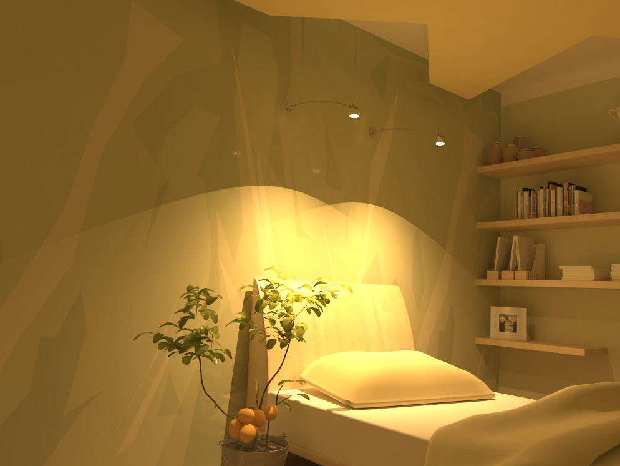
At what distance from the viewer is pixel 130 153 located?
2.35 meters

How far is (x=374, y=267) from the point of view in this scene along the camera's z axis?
325 cm

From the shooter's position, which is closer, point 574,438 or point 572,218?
point 574,438

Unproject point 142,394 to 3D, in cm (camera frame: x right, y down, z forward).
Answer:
(-71, 68, 233)

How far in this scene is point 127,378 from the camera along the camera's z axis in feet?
7.53

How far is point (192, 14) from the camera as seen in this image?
2577 millimetres

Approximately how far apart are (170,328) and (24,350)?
58 cm

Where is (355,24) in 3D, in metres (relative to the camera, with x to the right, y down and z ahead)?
(0.27, -1.22, 3.24)

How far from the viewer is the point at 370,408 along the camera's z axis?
2.22m

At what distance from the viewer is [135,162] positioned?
2366 millimetres

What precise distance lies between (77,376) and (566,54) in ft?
10.9

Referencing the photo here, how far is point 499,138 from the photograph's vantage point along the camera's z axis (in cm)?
416

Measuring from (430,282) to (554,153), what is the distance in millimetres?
1293

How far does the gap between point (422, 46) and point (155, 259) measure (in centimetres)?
217

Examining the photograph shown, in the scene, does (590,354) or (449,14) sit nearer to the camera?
(449,14)

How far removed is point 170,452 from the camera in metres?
2.40

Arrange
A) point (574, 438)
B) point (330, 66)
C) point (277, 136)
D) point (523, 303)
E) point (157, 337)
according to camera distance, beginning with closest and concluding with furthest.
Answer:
point (574, 438) → point (157, 337) → point (277, 136) → point (330, 66) → point (523, 303)

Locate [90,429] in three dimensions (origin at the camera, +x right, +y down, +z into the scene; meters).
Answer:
(-0.87, 0.78, 2.19)

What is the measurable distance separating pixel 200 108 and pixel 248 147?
12.0 inches

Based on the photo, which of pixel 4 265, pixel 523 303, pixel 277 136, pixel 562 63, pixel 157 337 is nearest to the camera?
pixel 157 337

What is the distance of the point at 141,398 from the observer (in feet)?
7.65

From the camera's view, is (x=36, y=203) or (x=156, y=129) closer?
(x=36, y=203)

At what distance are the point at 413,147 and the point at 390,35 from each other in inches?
27.4
